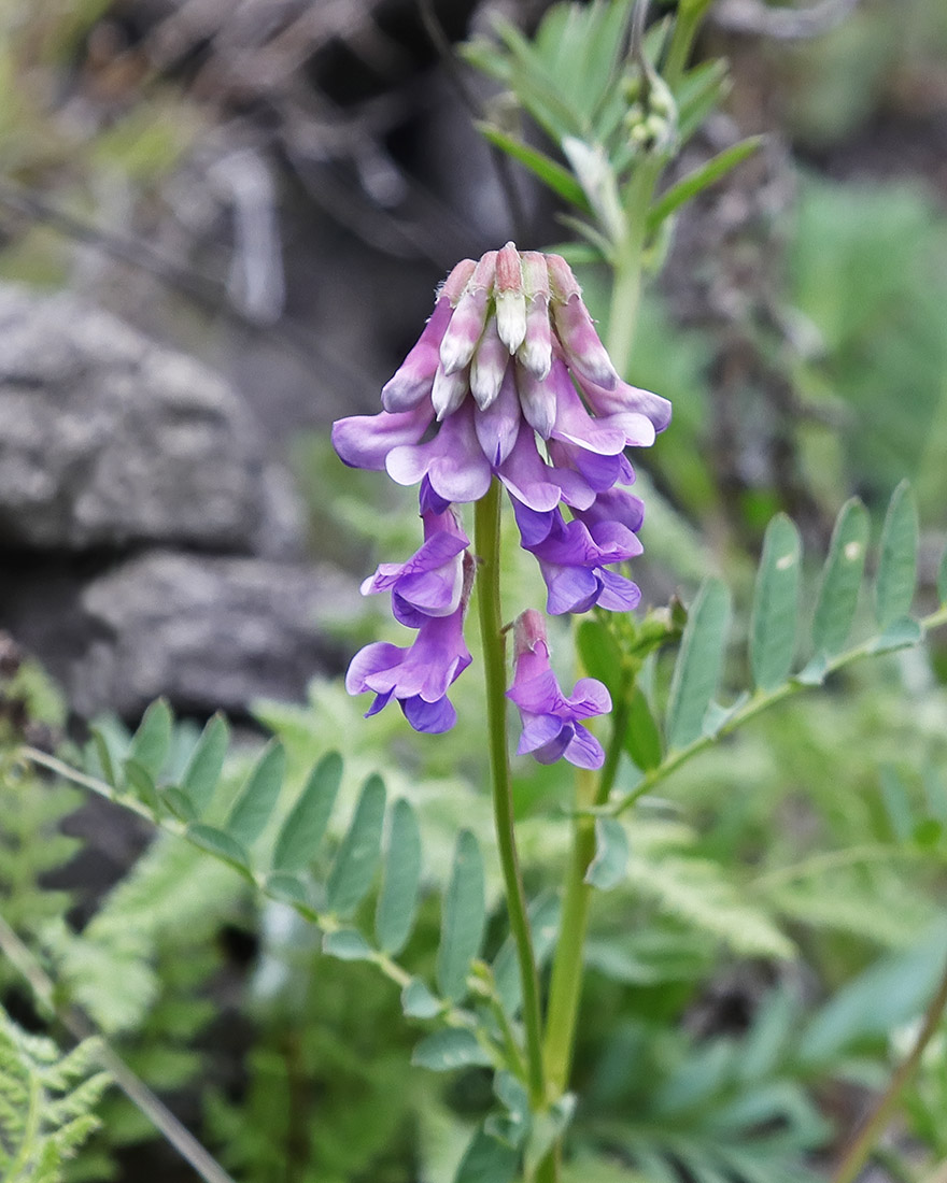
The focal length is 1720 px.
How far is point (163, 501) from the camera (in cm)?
38.0
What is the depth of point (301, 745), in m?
0.292
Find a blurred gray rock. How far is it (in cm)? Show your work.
Position in the image: (205, 631)
Edges: (72, 663), (350, 613)
Apparent span = √((350 − 72)² + (663 − 613)²) = 282 px
True span ≈ 5.9 cm
Distance = focal length × true span ÷ apparent span = 1720 × 5.9 ÷ 282 = 36.0 cm
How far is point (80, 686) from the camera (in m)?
0.359
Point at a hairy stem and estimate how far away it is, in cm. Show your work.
Position in the image: (504, 773)
Edges: (494, 481), (536, 1105)
Apparent span = √((536 − 494)² + (1105 − 481)²) = 625 px
True span ≈ 6.7 cm
Distance = focal length × true span ÷ apparent span = 1720 × 6.7 ÷ 625 = 18.4 cm
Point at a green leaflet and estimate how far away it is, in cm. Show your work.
Position in the image: (776, 604)
Edges: (767, 688), (783, 513)
Apparent span = √((783 − 767)² + (688 − 513)²) = 176 px
True span ≈ 2.4 cm
Distance = focal length × true span ÷ apparent span = 1720 × 2.4 ÷ 176 = 23.5 cm
